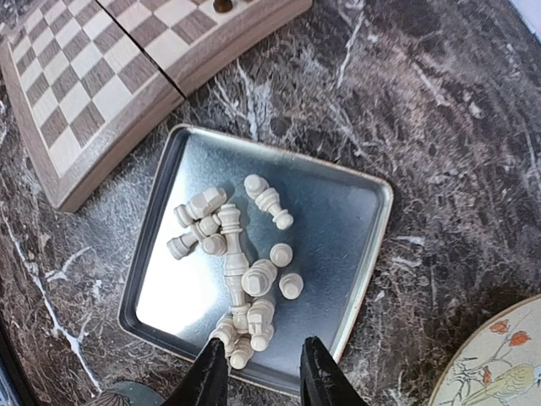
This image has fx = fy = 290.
Question: Estimate the physical length of the white chessman near (205, 202) from the picture. A rough figure will do. Spell it out.
Answer: four centimetres

Question: need distance the grey metal tray near (175, 300) to the white chessman near (205, 202)
A rough figure will do. Spell it out.
Answer: eight centimetres

